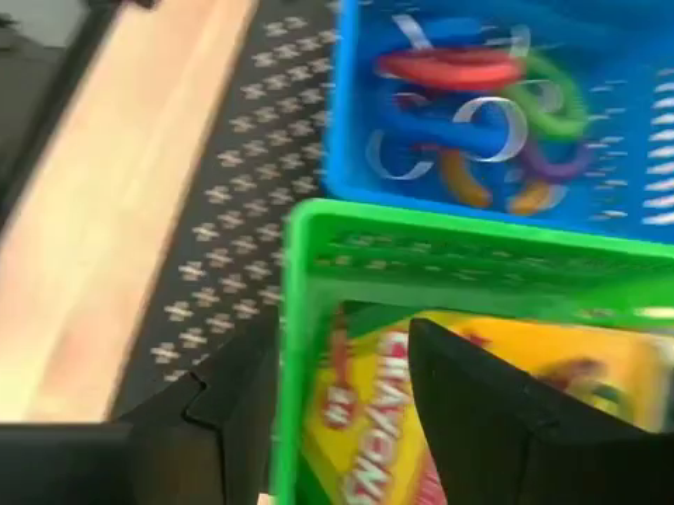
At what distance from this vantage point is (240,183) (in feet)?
0.586

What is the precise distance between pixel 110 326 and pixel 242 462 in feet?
0.802

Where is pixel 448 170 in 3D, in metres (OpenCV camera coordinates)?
(0.050, -0.038, 0.211)

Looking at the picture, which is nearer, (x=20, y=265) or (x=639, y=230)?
(x=639, y=230)

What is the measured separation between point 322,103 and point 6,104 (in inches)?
9.05

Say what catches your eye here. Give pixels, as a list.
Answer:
- blue bin (524, 155)

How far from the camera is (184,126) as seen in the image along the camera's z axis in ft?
1.030

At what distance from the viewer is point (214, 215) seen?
0.173 m

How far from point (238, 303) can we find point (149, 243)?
15.3cm

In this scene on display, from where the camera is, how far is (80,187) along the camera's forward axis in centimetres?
28.8

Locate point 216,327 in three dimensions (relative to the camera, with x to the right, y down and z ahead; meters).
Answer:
(-0.045, 0.028, 0.166)

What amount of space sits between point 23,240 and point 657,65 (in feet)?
1.154

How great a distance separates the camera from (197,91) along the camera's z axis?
0.321 m

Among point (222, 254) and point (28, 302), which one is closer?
point (222, 254)

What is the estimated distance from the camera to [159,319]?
0.161m

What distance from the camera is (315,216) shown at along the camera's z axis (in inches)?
5.11

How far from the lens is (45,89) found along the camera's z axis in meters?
0.293
